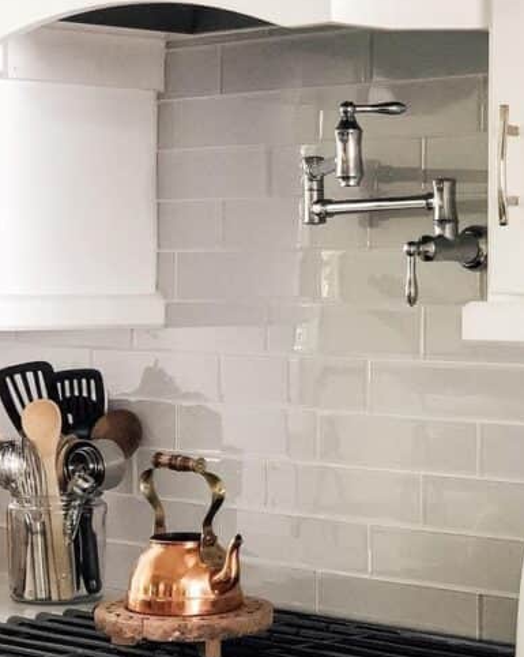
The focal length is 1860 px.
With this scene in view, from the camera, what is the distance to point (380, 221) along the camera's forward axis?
2685 mm

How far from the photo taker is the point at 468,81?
257 cm

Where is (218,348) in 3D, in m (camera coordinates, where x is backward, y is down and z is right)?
(-2.95, 0.03, -0.07)

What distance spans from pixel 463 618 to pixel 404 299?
1.51ft

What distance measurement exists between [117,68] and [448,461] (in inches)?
33.2

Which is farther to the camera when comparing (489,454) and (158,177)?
(158,177)

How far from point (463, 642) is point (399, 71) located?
2.65 ft

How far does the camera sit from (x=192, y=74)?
2.98 m

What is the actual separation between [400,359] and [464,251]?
243 millimetres

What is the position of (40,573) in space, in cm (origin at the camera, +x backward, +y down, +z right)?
(-296, 39, -35)

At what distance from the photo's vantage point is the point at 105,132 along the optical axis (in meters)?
2.98

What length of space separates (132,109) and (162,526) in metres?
0.70

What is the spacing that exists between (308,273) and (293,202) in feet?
0.37

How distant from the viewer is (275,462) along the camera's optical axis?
2.87 meters

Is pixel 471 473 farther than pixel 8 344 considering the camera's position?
No

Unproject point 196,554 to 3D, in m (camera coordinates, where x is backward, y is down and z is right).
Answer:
(-2.50, 0.30, -0.09)

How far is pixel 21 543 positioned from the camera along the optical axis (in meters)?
2.96

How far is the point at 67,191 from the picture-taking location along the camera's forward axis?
2935mm

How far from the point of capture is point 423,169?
262 cm

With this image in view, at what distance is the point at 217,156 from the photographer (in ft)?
9.65

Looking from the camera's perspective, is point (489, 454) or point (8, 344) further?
point (8, 344)
